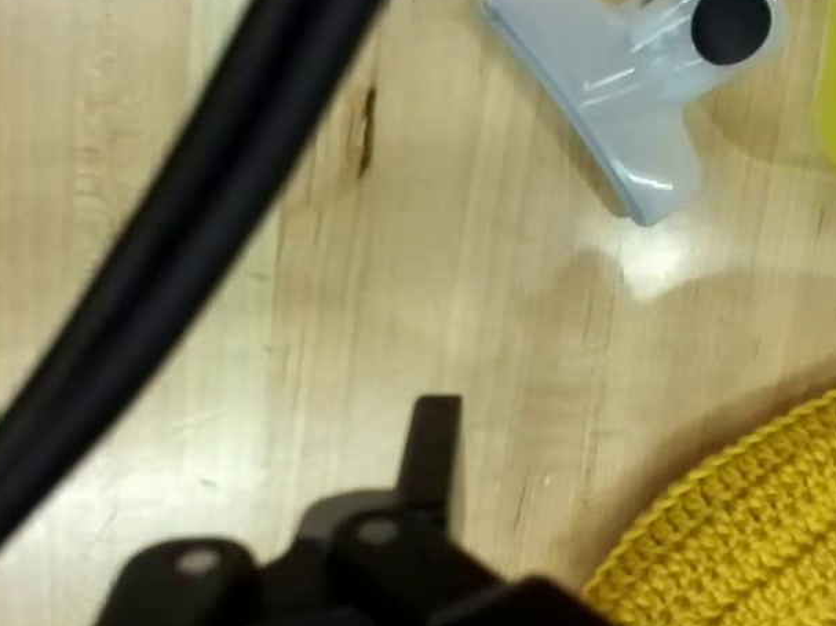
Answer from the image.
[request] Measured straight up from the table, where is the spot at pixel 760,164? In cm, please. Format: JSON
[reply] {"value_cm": 0.0}
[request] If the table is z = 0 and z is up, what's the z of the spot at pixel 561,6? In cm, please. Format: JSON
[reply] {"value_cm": 2.0}
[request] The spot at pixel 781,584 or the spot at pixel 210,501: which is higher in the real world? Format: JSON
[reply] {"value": "spot at pixel 781,584"}
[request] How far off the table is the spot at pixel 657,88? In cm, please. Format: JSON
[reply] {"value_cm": 2.6}
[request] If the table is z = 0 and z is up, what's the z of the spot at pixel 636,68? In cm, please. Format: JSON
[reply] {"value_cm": 2.6}
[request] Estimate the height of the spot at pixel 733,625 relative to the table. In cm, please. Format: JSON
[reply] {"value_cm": 4.3}
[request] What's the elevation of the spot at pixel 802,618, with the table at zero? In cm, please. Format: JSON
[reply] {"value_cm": 4.4}
